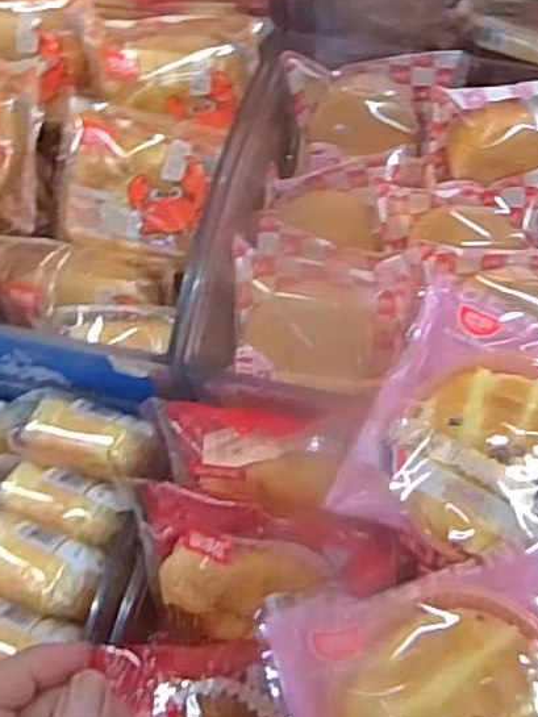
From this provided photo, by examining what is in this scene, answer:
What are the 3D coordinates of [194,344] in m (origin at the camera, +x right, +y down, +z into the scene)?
(-0.042, -0.010, 0.456)

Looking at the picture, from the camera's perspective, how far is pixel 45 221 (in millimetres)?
577

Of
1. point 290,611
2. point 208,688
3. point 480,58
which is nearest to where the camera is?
point 290,611

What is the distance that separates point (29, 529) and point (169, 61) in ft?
1.01

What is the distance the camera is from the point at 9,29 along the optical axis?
1.756ft

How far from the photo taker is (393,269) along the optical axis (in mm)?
432

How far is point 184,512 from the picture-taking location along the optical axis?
0.44 m

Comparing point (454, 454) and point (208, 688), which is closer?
point (454, 454)

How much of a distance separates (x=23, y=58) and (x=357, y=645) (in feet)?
1.43

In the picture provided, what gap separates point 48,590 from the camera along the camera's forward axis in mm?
449

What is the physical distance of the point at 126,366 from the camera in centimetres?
46.5

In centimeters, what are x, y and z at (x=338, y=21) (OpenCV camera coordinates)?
(4.9, -23.8, 51.4)

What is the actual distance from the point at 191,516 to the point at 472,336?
7.09 inches

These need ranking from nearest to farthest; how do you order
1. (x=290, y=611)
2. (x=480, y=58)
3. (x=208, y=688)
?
(x=290, y=611)
(x=208, y=688)
(x=480, y=58)

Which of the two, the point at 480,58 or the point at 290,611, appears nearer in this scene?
the point at 290,611

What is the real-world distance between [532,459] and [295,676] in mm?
141

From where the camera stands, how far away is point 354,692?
0.34 metres

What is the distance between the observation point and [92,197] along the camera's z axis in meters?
0.53

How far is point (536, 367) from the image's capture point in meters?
0.38

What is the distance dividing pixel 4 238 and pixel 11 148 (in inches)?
2.49

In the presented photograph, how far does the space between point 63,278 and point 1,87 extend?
141mm

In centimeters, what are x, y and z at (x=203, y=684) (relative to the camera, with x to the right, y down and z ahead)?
(-3.0, 15.8, 40.9)
